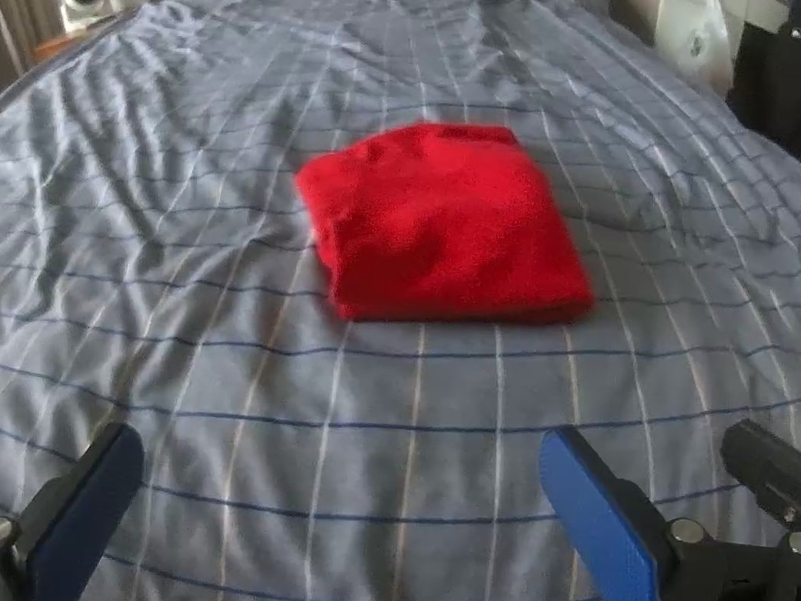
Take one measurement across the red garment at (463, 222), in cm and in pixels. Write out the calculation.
Physical span ≈ 18.3 cm
Opposite edges: (309, 220), (567, 225)
Apparent span = sqrt((567 - 309)^2 + (225 - 220)^2) = 258 px
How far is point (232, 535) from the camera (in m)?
0.22
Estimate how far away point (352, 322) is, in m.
0.30
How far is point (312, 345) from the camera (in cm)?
29.0
